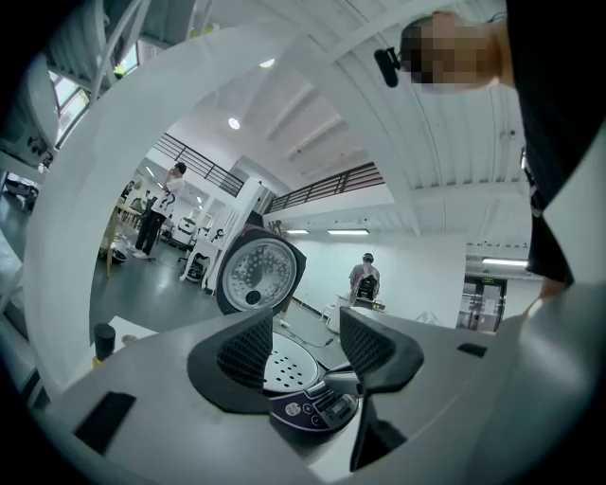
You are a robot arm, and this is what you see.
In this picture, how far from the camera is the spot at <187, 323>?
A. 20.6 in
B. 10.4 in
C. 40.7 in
C
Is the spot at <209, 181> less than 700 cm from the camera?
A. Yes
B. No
A
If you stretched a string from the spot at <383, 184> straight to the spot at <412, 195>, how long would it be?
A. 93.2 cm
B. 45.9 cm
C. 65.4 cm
C
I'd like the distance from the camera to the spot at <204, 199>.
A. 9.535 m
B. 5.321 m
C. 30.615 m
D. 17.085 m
B
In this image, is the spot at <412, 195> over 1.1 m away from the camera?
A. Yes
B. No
A
